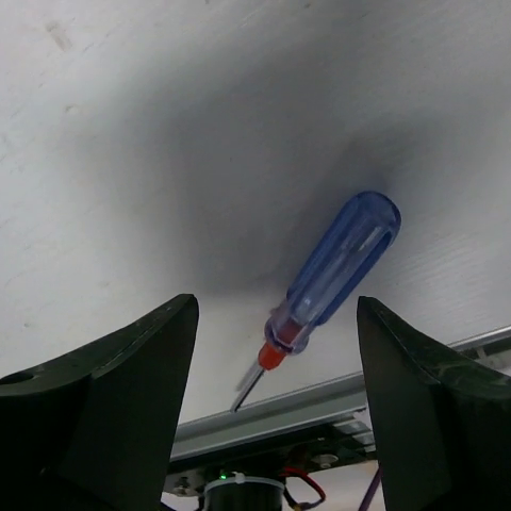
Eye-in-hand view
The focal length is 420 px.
### How far does the screwdriver at (365, 228) sit to either side of the jaws (cm)? Roughly is fine.
3 centimeters right

### 3.3 centimeters forward along the gripper axis — would that still leave it short of the screwdriver at (365, 228)? Answer yes or no.
No

